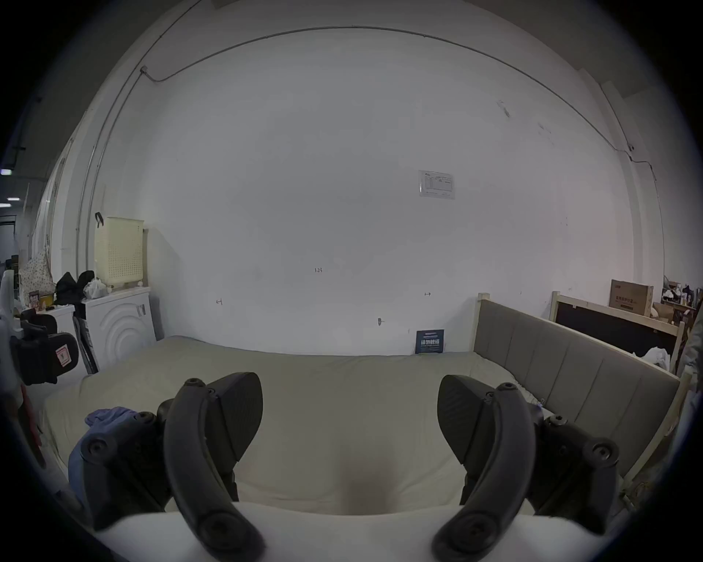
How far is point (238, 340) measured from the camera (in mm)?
1143

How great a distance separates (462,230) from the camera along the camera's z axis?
108.8 cm

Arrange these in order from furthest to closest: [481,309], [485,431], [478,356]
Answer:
[481,309] > [478,356] > [485,431]

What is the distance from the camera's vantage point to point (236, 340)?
114.3cm

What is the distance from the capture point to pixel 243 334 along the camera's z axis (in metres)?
1.14

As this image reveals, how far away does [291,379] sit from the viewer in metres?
0.83

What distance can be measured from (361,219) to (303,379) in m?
0.85

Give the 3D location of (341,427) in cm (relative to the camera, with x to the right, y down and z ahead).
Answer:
(-3.1, 45.8, 55.1)

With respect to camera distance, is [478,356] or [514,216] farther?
[514,216]

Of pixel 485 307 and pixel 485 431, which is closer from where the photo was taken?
pixel 485 431

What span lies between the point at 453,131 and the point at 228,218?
1.53 metres

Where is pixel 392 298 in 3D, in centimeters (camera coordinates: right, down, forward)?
(22.4, 9.3, 112.7)

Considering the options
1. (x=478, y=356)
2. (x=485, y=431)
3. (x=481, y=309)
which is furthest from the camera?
(x=481, y=309)

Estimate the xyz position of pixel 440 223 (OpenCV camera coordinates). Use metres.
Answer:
(0.505, -0.330, 1.085)

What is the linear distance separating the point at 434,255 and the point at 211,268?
1.34 meters

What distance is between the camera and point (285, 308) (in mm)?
1128

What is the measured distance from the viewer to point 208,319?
1.14 metres

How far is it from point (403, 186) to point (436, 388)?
102.7cm

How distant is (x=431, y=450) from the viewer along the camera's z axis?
426 millimetres

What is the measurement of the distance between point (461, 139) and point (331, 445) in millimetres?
1676

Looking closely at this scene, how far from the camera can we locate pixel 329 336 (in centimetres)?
114.3

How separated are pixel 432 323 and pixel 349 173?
976mm

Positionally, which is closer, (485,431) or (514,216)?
(485,431)
